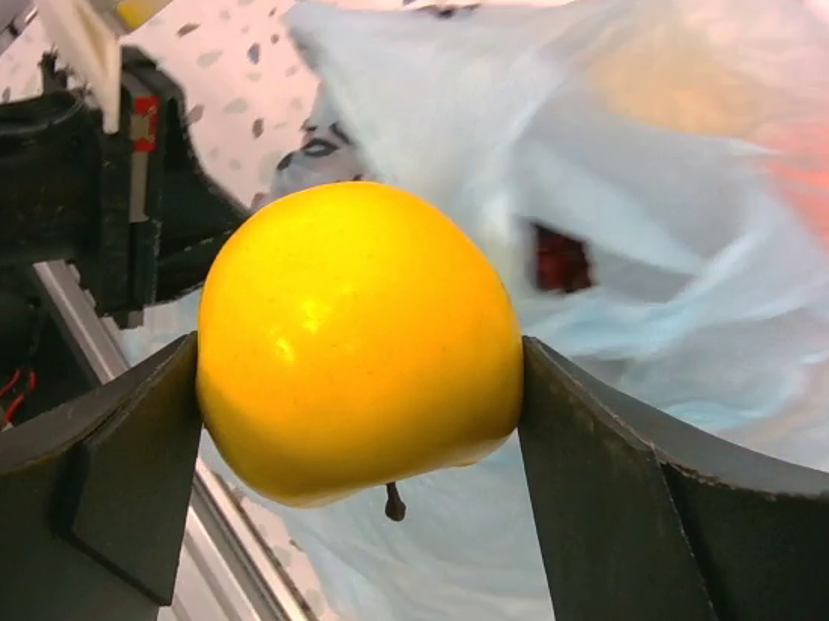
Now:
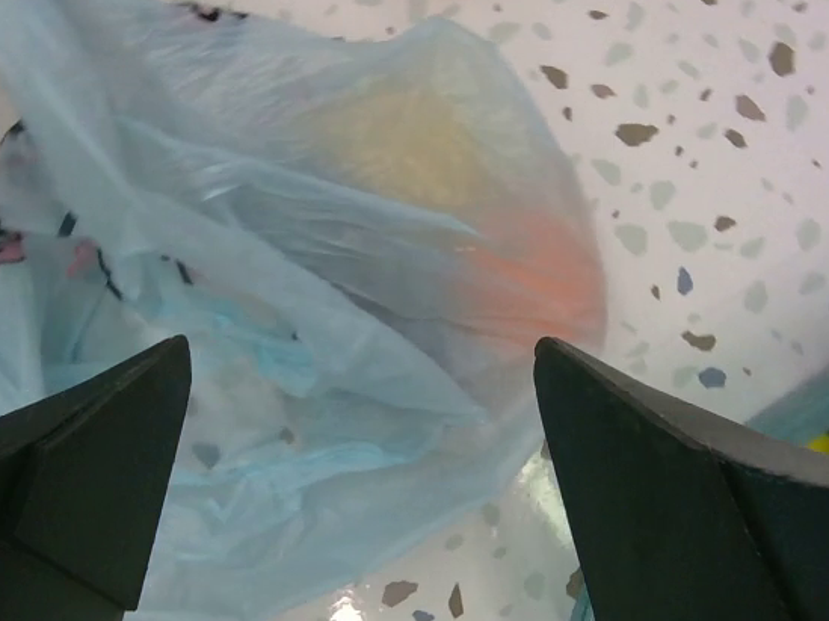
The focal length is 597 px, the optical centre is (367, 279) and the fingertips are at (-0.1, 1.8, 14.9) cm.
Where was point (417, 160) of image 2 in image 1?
[682, 93]
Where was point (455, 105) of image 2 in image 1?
[708, 27]
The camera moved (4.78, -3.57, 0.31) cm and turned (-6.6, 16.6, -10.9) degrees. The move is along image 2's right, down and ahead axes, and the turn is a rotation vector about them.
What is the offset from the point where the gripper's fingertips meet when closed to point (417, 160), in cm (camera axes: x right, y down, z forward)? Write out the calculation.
Match in image 1: (682, 93)
Lens distortion: small
Corrected for the turn = (682, 93) rotated by (6.6, -16.6, 10.9) degrees = (526, 83)
Parallax in x = 526 - 417 = 109 px
Pixels from centre = 526 - 367 = 159 px
Depth = (focal length * move right - pixels from centre * move ahead) / parallax = (597 * 4.78 - 159 * 0.31) / 109 = (2853.66 - 49.29) / 109 = 2804.37 / 109 = 25.7 cm
Right of the camera = (x - centre x) * depth / focal length = (417 - 367) * 25.7 / 597 = 2.2 cm
Down from the camera = (y - centre y) * depth / focal length = (160 - 279) * 25.7 / 597 = -5.1 cm
Offset = (right, down, depth) - fingertips = (2.2, -5.1, 25.7) - (-0.1, 1.8, 14.9) = (2.3, -6.9, 10.8) cm
Would the fingertips close on that exact spot? no
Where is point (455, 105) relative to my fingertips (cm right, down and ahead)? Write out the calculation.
Match in image 1: (708, 27)
Lens distortion: small
Corrected for the turn = (708, 27) rotated by (6.6, -16.6, 10.9) degrees = (560, 28)
Parallax in x = 560 - 455 = 105 px
Pixels from centre = 560 - 367 = 193 px
Depth = (focal length * move right - pixels from centre * move ahead) / parallax = (597 * 4.78 - 193 * 0.31) / 105 = (2853.66 - 59.83) / 105 = 2793.83 / 105 = 26.6 cm
Right of the camera = (x - centre x) * depth / focal length = (455 - 367) * 26.6 / 597 = 3.9 cm
Down from the camera = (y - centre y) * depth / focal length = (105 - 279) * 26.6 / 597 = -7.8 cm
Offset = (right, down, depth) - fingertips = (3.9, -7.8, 26.6) - (-0.1, 1.8, 14.9) = (4.0, -9.6, 11.7) cm
Would the fingertips close on that exact spot? no
